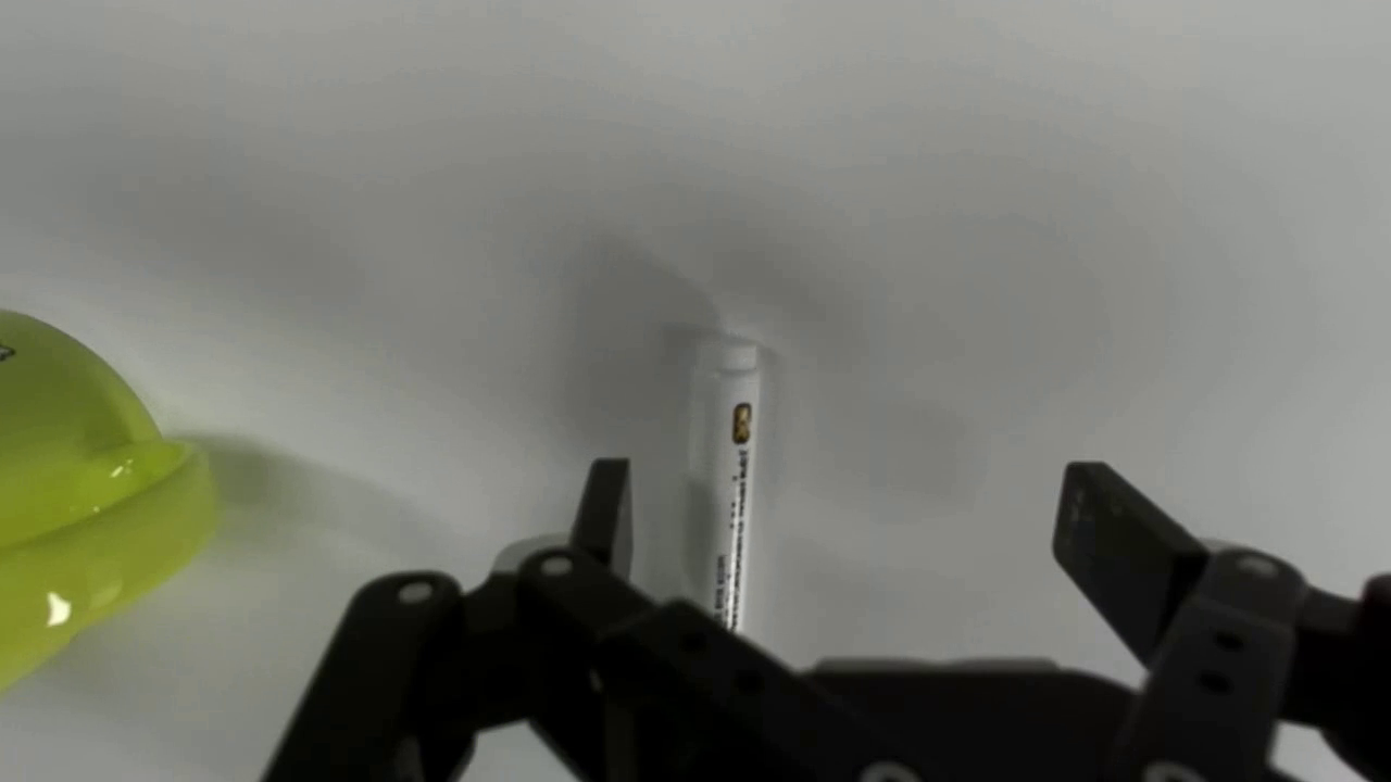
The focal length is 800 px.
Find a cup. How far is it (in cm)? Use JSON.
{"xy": [99, 459], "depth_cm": 16.7}
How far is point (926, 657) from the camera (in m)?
0.20
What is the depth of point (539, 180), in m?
0.17
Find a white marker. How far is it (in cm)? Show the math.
Pixel: (726, 411)
Edges: (690, 482), (752, 486)
Size in pixels = √((752 - 690)² + (486 - 482)²) = 62 px
Physical size ≈ 1.4 cm
Distance from the camera = focal length × physical size / size in pixels = 800 × 1.4 / 62 = 18.1 cm
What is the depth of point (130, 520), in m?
0.14
